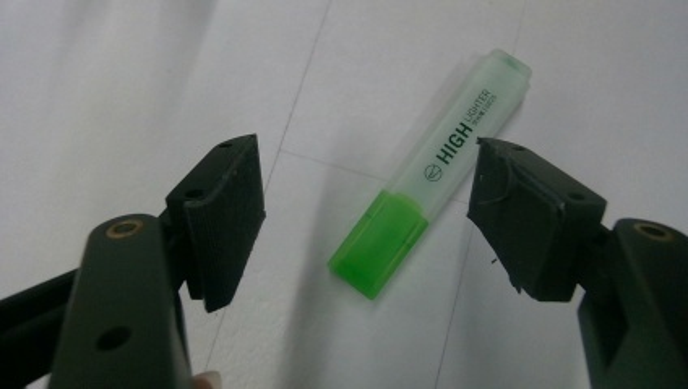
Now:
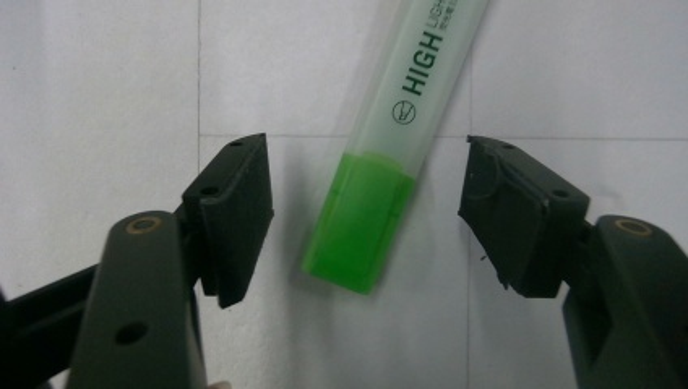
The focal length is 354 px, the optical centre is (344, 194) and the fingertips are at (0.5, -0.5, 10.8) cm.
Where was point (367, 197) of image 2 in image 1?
[392, 225]
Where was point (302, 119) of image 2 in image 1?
[357, 159]
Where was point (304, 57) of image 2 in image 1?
[371, 117]
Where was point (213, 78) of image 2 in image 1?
[302, 113]
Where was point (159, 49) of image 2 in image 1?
[271, 84]
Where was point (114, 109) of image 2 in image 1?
[225, 115]
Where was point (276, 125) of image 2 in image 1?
[337, 159]
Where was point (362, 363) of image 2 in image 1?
[353, 361]
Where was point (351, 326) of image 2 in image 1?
[353, 327]
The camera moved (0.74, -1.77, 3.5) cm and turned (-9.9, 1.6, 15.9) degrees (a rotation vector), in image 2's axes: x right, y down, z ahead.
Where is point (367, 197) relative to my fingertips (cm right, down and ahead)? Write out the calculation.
In image 1: (392, 225)
Lens distortion: small
Corrected for the turn = (392, 225) rotated by (9.9, -1.6, -15.9) degrees = (380, 151)
Parallax in y = 151 − 197 = -46 px
Pixels from centre = 151 − 194 = -43 px
Depth = (focal length × move down − pixels from centre × move ahead) ÷ parallax = (354 × (-1.77) − (-43) × 3.5) ÷ (-46) = (-626.58 − (-150.5)) ÷ (-46) = -476.08 ÷ (-46) = 10.3 cm
Right of the camera = (x − centre x) × depth ÷ focal length = (367 − 344) × 10.3 ÷ 354 = 0.7 cm
Down from the camera = (y − centre y) × depth ÷ focal length = (197 − 194) × 10.3 ÷ 354 = 0.1 cm
From the fingertips = (right, down, depth) − fingertips = (0.7, 0.1, 10.3) − (0.5, -0.5, 10.8) = (0.2, 0.6, -0.5) cm
Would closing now pinch that exact spot? yes
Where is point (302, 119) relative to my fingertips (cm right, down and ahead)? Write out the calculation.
In image 1: (357, 159)
Lens distortion: small
Corrected for the turn = (357, 159) rotated by (9.9, -1.6, -15.9) degrees = (328, 95)
Parallax in x = 328 − 302 = 26 px
Pixels from centre = 328 − 344 = -16 px
Depth = (focal length × move right − pixels from centre × move ahead) ÷ parallax = (354 × 0.74 − (-16) × 3.5) ÷ 26 = (261.96 − (-56)) ÷ 26 = 317.96 ÷ 26 = 12.2 cm
Right of the camera = (x − centre x) × depth ÷ focal length = (302 − 344) × 12.2 ÷ 354 = -1.4 cm
Down from the camera = (y − centre y) × depth ÷ focal length = (119 − 194) × 12.2 ÷ 354 = -2.6 cm
From the fingertips = (right, down, depth) − fingertips = (-1.4, -2.6, 12.2) − (0.5, -0.5, 10.8) = (-1.9, -2.1, 1.4) cm
Would closing now pinch that exact spot? no
